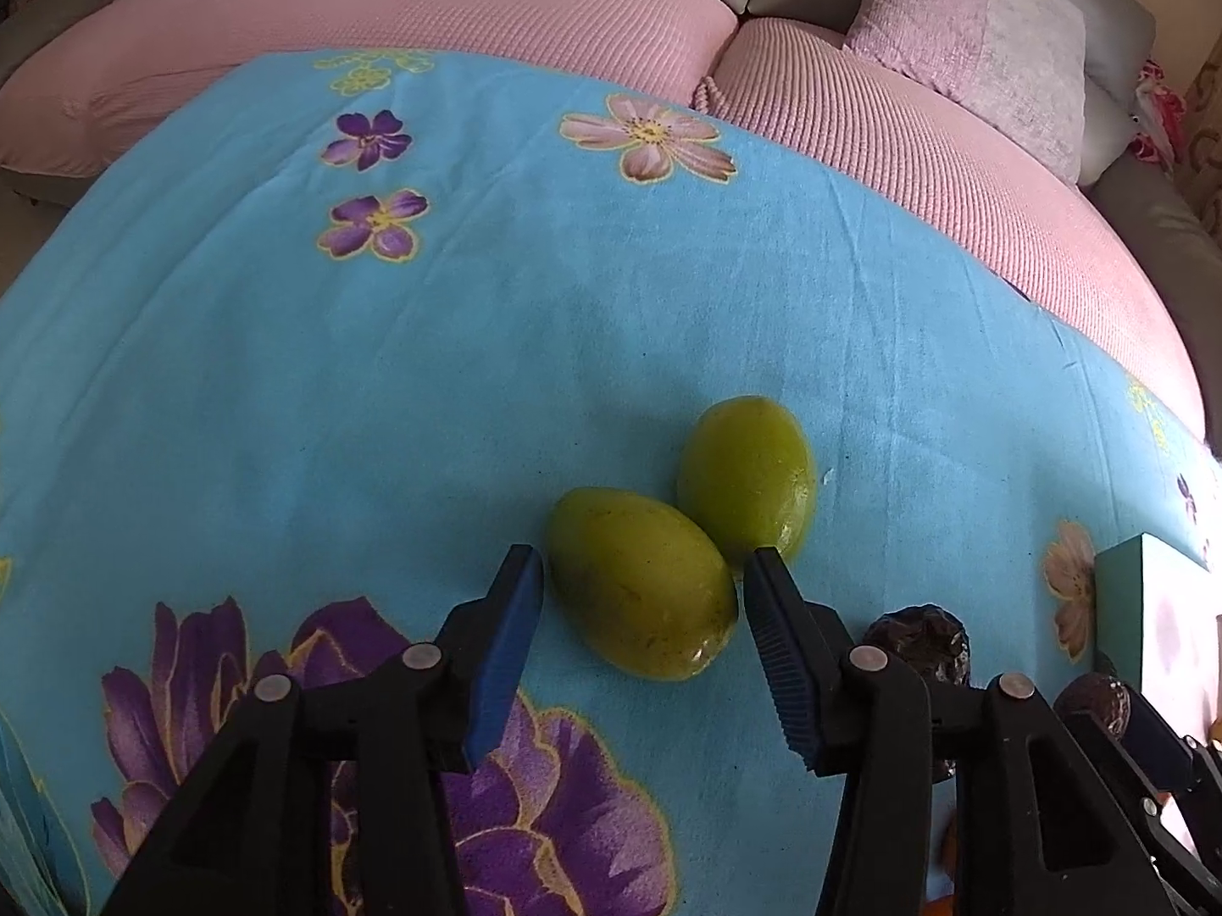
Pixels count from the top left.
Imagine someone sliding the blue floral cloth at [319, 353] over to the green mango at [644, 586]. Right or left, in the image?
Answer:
Right
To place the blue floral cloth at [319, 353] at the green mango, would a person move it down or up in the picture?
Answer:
Down
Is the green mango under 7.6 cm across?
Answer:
Yes
